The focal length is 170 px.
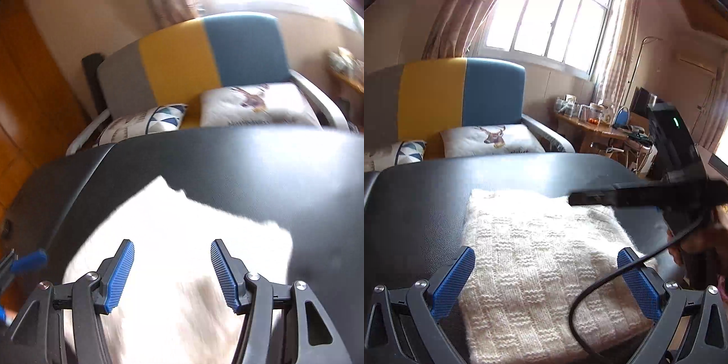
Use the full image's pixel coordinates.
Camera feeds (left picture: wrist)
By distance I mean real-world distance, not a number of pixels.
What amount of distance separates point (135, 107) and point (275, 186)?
986 mm

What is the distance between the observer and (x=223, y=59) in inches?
27.06

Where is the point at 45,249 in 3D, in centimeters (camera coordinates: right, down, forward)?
(-34.2, 16.4, 30.8)

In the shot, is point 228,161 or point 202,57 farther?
point 202,57

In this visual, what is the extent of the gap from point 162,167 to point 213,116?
419 millimetres

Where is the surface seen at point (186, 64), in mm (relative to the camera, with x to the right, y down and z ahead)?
(34, -622, 752)

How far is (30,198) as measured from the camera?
0.56 metres

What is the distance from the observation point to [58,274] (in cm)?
24.7

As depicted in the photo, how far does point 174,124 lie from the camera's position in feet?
2.54

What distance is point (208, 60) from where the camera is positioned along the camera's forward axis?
713 mm

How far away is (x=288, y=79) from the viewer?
0.64 metres

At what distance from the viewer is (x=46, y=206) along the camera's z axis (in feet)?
1.48

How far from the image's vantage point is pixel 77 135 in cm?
134.4

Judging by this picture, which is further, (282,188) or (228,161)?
(228,161)

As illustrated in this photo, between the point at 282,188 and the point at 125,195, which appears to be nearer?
the point at 282,188

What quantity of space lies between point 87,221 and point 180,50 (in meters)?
0.89

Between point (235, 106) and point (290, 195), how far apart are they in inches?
20.72
